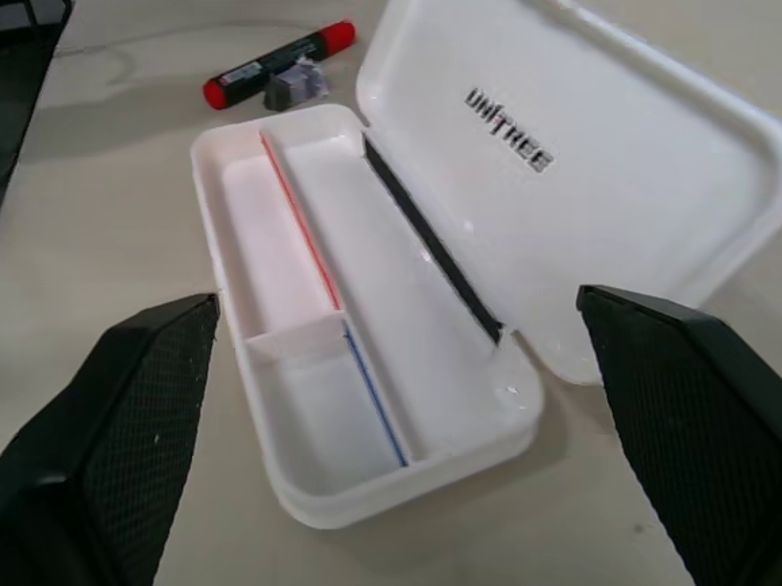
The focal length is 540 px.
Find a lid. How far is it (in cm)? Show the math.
Position in the image: (568, 159)
Edge pixels: (476, 290), (629, 36)
Span in the image = √((629 - 476)² + (290 - 36)²) = 297 px
Real span ≈ 9.2 cm
Depth = focal length × real span / span in the image = 540 × 9.2 / 297 = 16.7 cm
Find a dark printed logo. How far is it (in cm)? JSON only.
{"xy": [505, 129], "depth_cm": 19.4}
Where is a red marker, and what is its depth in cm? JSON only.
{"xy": [234, 85], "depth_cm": 31.3}
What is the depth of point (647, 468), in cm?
7.9
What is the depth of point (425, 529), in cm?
15.2
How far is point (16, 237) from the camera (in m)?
0.252
